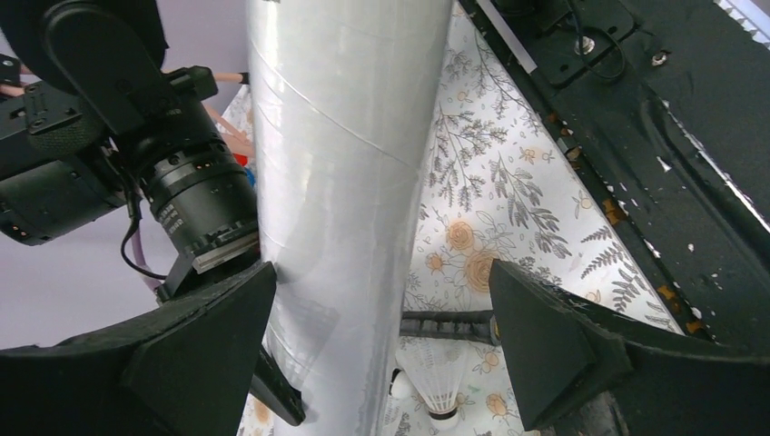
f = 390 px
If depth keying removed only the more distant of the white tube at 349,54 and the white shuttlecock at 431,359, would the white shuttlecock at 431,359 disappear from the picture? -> yes
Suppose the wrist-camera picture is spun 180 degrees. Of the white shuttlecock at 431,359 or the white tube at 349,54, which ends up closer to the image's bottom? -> the white tube
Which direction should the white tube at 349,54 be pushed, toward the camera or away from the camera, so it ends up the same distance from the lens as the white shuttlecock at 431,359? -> away from the camera
